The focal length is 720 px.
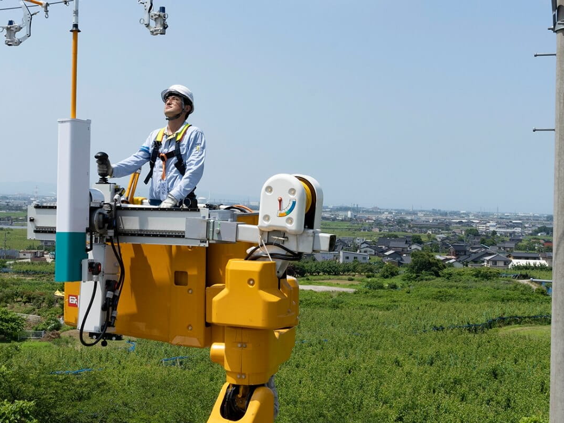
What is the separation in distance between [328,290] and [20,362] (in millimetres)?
27175

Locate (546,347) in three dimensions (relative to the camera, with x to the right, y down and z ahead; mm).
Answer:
(7178, 3686, 19739)

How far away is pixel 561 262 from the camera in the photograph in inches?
164

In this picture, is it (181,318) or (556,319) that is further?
(181,318)

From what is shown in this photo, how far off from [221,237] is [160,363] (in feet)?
46.6

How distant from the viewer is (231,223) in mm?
4900

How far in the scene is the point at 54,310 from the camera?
3467cm

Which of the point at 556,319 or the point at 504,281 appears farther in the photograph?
the point at 504,281

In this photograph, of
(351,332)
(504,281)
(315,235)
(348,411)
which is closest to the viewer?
(315,235)

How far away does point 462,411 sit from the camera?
518 inches

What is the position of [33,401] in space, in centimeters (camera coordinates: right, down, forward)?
(-375, 285, 1087)

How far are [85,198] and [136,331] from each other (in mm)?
1097

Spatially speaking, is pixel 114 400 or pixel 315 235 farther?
pixel 114 400

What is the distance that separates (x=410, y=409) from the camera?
13572 millimetres

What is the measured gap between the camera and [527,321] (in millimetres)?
27958

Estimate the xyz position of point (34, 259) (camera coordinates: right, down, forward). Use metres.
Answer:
(-22.14, 4.29, 64.66)

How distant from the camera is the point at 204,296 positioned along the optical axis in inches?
205

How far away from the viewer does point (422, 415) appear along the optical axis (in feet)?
42.8

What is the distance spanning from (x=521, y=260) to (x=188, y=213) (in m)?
70.1

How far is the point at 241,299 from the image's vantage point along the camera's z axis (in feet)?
15.9

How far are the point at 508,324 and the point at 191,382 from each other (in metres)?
16.0

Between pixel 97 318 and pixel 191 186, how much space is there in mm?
1186

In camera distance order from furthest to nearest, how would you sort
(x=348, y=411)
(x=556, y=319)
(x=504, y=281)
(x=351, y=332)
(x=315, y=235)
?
1. (x=504, y=281)
2. (x=351, y=332)
3. (x=348, y=411)
4. (x=315, y=235)
5. (x=556, y=319)
